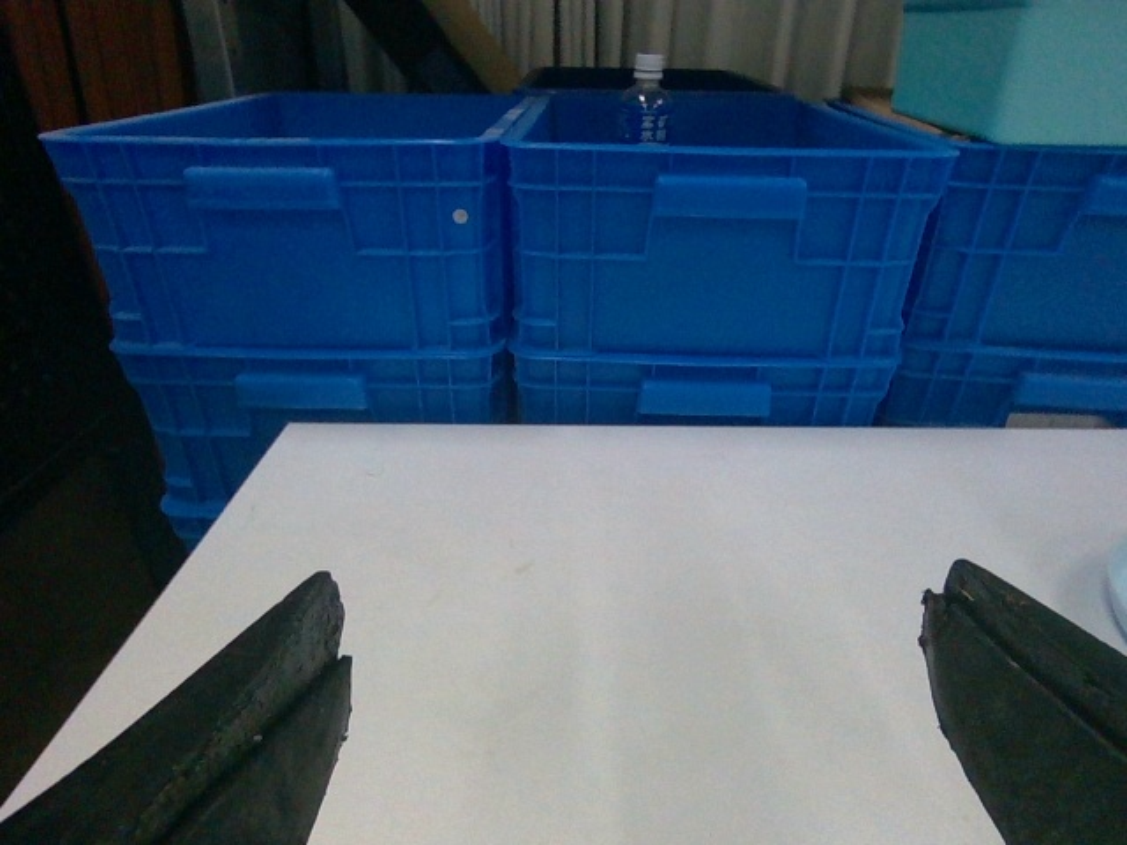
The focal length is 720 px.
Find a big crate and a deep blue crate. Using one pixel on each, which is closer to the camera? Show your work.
Big crate: at (323, 220), depth ≈ 50.1 cm
Deep blue crate: at (560, 388), depth ≈ 58.0 cm
Compare the depths: 50.1 < 58.0
Closer to the camera: big crate
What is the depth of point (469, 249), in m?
0.52
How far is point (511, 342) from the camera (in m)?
0.57
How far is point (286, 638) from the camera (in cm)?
8.5
